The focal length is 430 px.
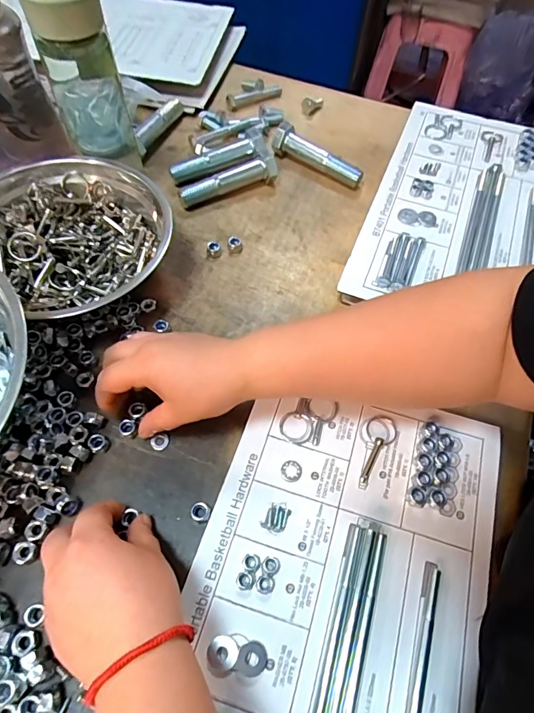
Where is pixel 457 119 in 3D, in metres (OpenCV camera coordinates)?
(0.270, -0.331, 0.628)

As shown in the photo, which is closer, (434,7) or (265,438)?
(265,438)

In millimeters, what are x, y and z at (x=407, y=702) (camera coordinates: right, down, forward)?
(99, 244, 282)

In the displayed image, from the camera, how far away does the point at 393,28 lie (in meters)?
1.557

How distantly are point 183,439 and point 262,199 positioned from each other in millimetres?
331

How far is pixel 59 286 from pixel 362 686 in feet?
1.421

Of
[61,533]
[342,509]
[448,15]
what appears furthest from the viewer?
[448,15]

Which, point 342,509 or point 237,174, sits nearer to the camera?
point 342,509

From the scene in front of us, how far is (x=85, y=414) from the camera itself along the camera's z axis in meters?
0.376

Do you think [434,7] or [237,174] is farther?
[434,7]

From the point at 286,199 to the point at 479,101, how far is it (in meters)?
1.718

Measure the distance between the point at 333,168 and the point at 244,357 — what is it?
36.1 centimetres

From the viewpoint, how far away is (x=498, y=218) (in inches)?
20.37

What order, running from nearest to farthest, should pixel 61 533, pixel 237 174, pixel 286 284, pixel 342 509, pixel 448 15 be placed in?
pixel 61 533, pixel 342 509, pixel 286 284, pixel 237 174, pixel 448 15

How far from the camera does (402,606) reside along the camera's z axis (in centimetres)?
31.2

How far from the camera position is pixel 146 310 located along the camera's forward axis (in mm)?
446

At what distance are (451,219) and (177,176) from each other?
0.339 metres

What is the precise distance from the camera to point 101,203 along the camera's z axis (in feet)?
1.562

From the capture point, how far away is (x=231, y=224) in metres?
0.532

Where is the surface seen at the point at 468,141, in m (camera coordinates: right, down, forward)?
(0.275, -0.292, 0.604)

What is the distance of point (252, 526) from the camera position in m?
0.339

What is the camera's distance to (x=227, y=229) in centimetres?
52.6

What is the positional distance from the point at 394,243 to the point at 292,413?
242mm
